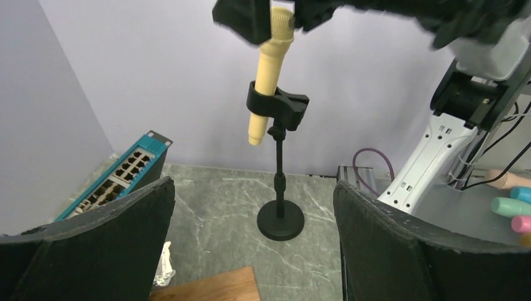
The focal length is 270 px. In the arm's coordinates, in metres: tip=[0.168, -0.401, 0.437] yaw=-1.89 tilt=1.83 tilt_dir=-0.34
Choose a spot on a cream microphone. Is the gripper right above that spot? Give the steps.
Cream microphone: pixel (270, 69)
Where the gripper would land: below the image
Error right in the image ~ 0.011 m
Error up in the image ~ 0.268 m
Image right, in the arm's axes = (cos(yaw), sin(yaw)) = (cos(-1.89), sin(-1.89)) = (-0.314, -0.949)
Image up, in the arm's axes = (-sin(yaw), cos(yaw)) = (0.949, -0.314)
Move = error right * image right + error up * image up = 0.011 * (-0.314, -0.949) + 0.268 * (0.949, -0.314) = (0.251, -0.095) m
New position = tip + move = (0.168, -0.401) + (0.251, -0.095) = (0.419, -0.496) m
Distance to move = sqrt(0.251**2 + (-0.095)**2) = 0.268 m
Lined up (within 0.02 m)? 0.268 >= 0.02, so no
